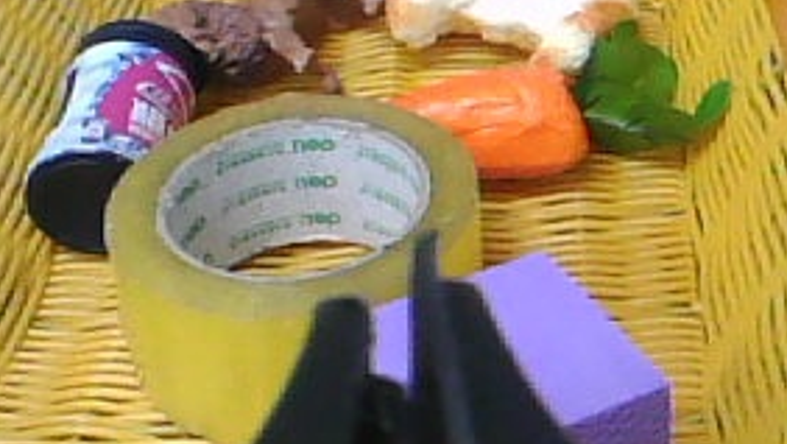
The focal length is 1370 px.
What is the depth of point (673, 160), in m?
0.485
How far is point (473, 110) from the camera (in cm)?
46.9
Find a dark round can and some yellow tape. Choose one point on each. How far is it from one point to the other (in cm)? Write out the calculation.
Dark round can: pixel (135, 79), depth ≈ 47.2 cm
Yellow tape: pixel (283, 171), depth ≈ 44.7 cm
Offset in the image plane ≈ 6.0 cm
Depth offset = 47.2 − 44.7 = 2.5 cm
Distance = √(offset in the image plane² + depth offset²) = √(6.0² + 2.5²) = 6.5 cm
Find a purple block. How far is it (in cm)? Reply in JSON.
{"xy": [598, 386], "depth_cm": 30.5}
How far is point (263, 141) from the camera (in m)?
0.441
